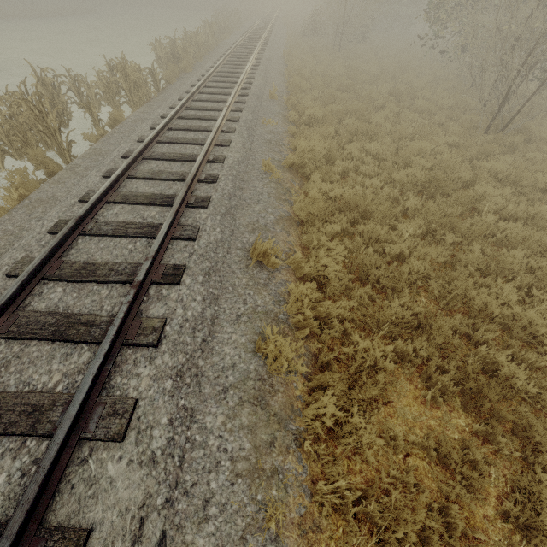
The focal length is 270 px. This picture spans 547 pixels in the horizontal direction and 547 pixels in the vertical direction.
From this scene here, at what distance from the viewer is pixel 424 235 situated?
6125 mm

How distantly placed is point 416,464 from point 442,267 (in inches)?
143

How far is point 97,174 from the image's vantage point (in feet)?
20.1

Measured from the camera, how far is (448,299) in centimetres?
444

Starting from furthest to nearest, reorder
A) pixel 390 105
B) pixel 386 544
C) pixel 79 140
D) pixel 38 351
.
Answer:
pixel 390 105, pixel 79 140, pixel 38 351, pixel 386 544

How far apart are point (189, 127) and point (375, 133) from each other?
5.98 metres

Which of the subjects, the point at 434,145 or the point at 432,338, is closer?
the point at 432,338

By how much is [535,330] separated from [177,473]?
499cm

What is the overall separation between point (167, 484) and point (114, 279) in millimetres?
2694

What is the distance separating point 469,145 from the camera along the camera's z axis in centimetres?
905

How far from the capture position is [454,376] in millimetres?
3736

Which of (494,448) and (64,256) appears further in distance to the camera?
(64,256)

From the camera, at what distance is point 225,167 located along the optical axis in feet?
21.5

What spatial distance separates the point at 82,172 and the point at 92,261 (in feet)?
12.1

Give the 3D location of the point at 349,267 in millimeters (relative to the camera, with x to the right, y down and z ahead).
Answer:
(1437, -104, 5137)

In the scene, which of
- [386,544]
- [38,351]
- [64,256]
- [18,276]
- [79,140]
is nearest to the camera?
[386,544]

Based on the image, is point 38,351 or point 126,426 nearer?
point 126,426

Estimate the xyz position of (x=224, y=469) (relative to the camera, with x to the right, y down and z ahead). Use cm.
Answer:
(-47, 187, 260)

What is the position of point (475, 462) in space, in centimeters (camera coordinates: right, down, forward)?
(228, 214, 309)

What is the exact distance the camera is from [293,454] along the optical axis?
2828 mm

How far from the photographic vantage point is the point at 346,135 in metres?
8.76

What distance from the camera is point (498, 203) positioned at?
6.62m

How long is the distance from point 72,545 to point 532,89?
21.6m
